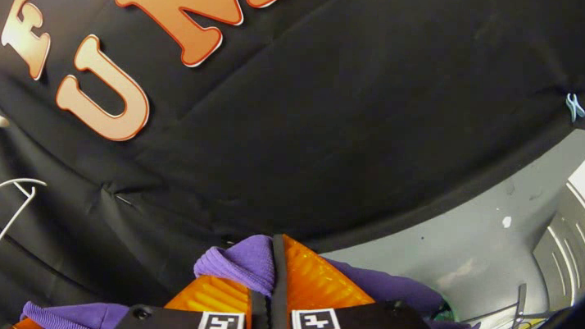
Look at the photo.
The purple garment @ x=241, y=259 is at a depth of five inches.
The 3D distance between the surface at x=324, y=201 and the purple garment @ x=241, y=259 comes to thirty-three inches.
The range from the camera to the surface at x=324, y=201 is thirty-seven inches.
The range from the camera to the surface at x=274, y=157 is thirty-one inches.
Along the camera's viewing axis, the surface at x=151, y=86 is twenty-three inches out.
The camera is separated from the surface at x=276, y=61 by twenty-three inches.
The additional distance from the camera to the surface at x=129, y=210, beyond the surface at x=254, y=318, is thirty-two inches.
The real-world distance between the surface at x=276, y=61 and the surface at x=83, y=43 is approximately twenty-one inches.
